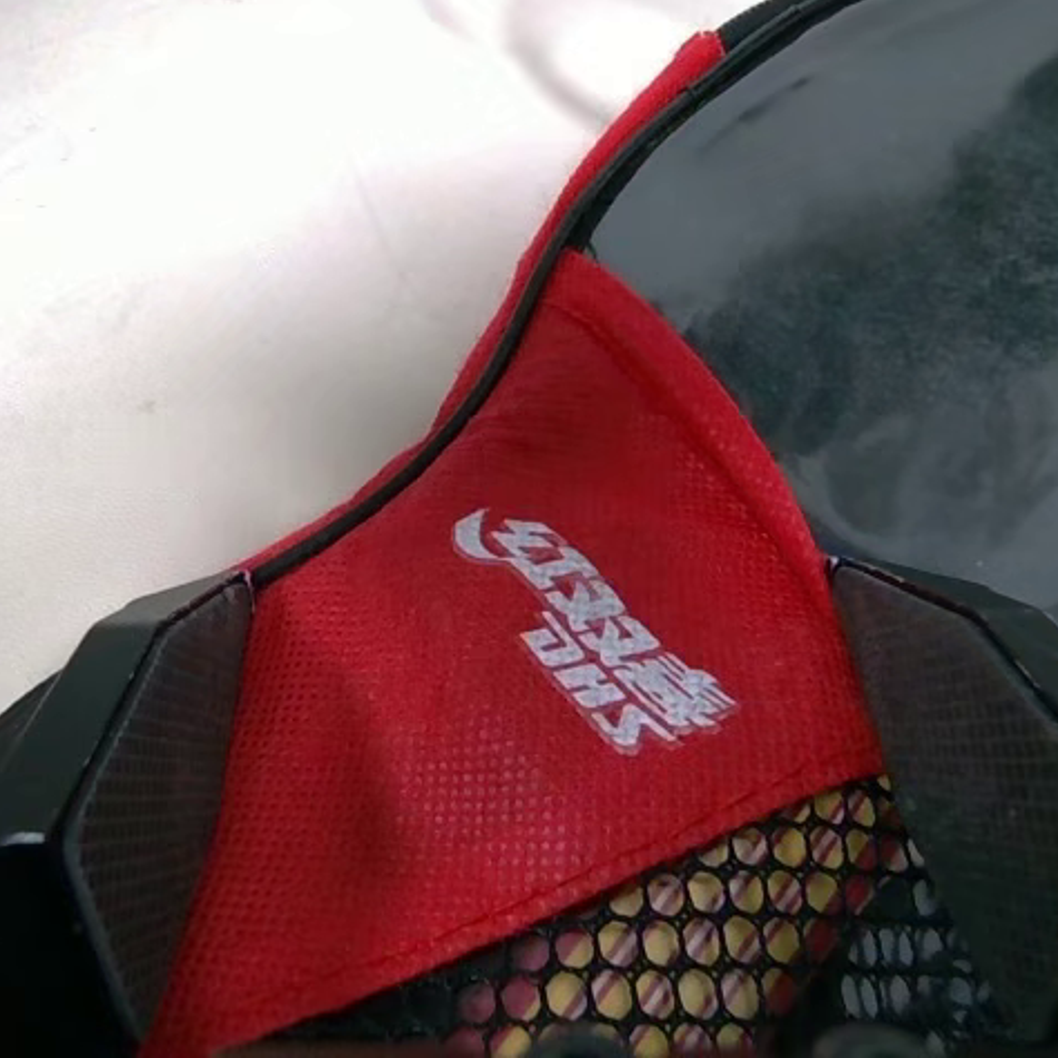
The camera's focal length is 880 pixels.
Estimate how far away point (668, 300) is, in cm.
12.5
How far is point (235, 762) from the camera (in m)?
0.090
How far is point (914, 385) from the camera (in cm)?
10.8
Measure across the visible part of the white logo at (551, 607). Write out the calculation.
True size ≈ 3.6 cm
Edges: (461, 523), (686, 733)
Size in pixels = √((686 - 461)² + (733 - 523)²) = 308 px
